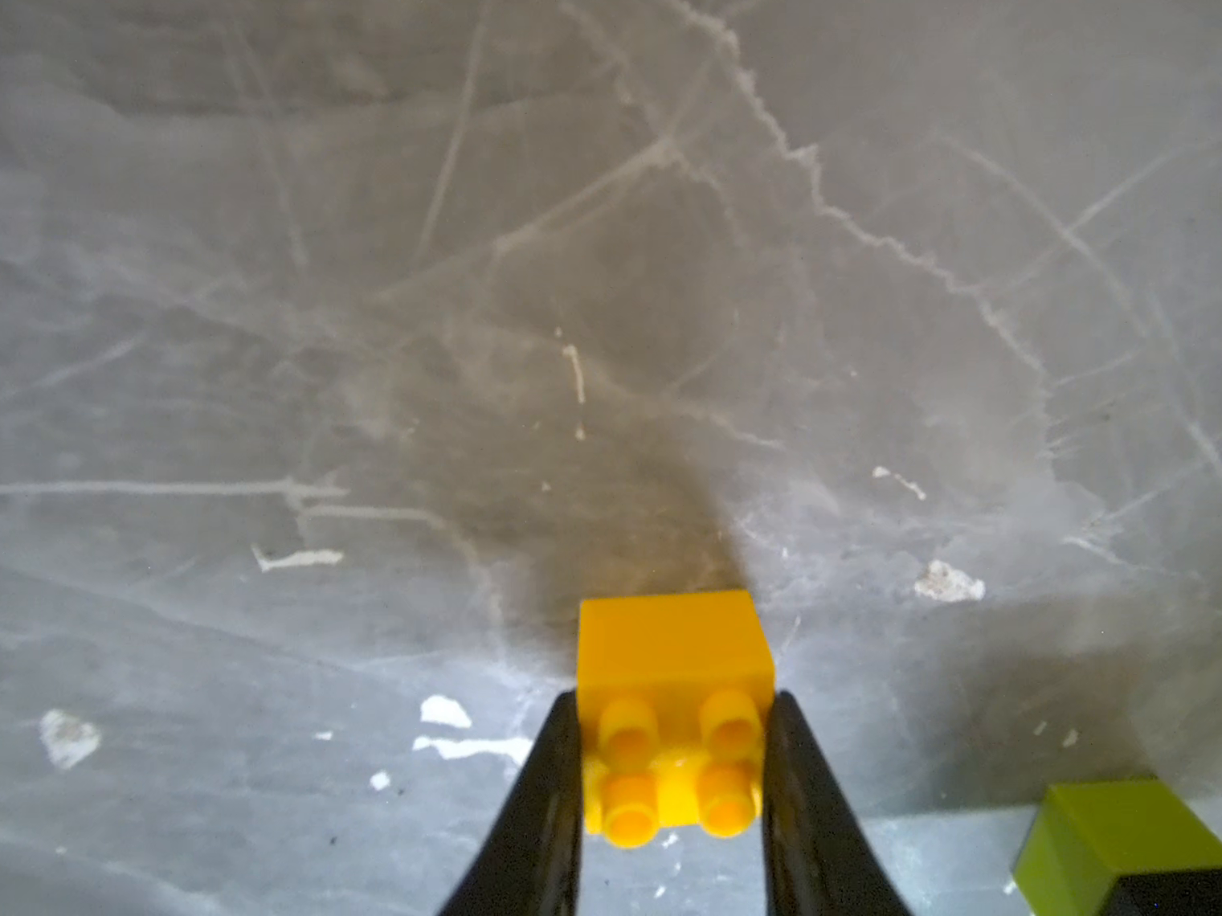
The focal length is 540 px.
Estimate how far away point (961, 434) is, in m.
0.096
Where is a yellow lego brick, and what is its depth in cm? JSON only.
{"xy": [676, 669], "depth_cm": 8.7}
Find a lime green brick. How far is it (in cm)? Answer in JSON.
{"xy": [1110, 830], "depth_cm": 12.1}
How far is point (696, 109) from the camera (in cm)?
7.5
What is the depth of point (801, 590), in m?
0.103
